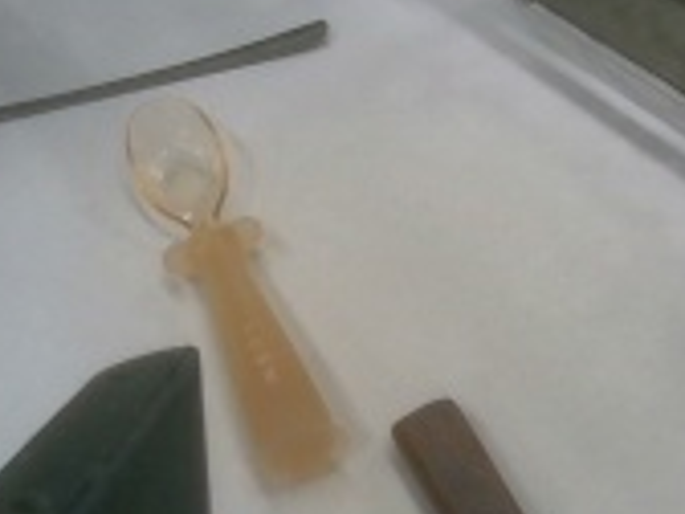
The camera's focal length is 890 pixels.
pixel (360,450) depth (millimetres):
201
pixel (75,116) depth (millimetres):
302
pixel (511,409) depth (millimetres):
202
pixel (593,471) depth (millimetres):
188
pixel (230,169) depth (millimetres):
273
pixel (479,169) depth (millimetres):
257
